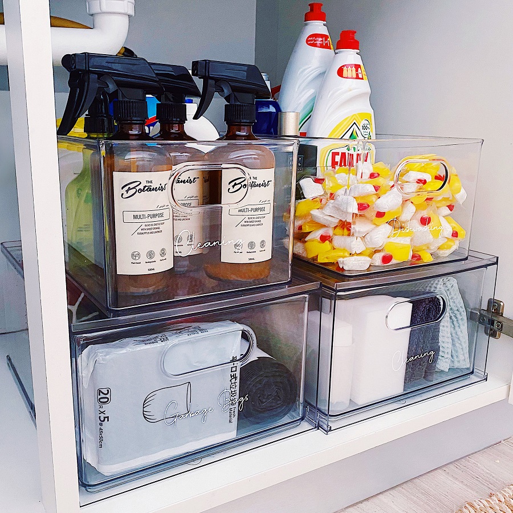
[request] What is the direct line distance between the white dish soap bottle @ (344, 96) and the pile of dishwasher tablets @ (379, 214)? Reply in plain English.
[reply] approx 22.0 centimeters
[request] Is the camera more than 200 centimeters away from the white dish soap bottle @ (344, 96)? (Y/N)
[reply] N
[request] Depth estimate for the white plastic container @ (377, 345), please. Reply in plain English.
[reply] About 98.2 centimeters.
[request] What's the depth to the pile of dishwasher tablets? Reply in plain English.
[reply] Somewhere near 95.4 centimeters.
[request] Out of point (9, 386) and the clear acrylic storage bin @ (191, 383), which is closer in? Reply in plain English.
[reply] The clear acrylic storage bin @ (191, 383) is nearer.
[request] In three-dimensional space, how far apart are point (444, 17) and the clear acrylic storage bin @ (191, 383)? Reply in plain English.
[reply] I'd say 57.6 centimeters.
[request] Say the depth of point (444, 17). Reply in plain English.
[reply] The depth is 109.2 centimeters.
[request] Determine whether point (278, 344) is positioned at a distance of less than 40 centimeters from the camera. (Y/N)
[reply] N
